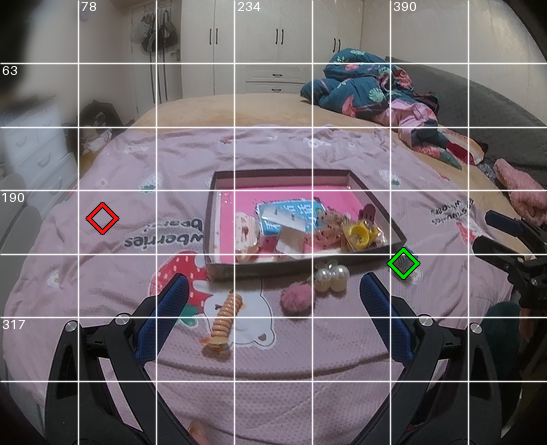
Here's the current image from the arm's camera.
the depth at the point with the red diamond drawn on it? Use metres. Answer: 0.304 m
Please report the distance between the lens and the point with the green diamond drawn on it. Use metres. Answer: 0.262 m
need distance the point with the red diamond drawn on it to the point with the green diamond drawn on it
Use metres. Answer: 0.523 m
